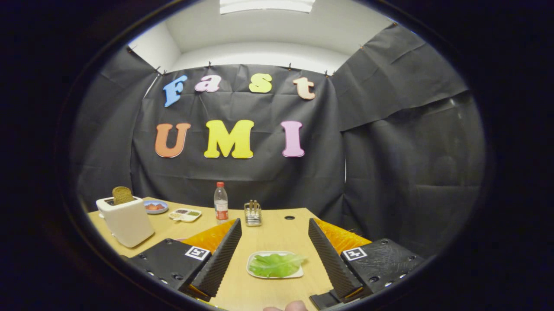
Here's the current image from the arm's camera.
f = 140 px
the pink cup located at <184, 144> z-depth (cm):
not visible
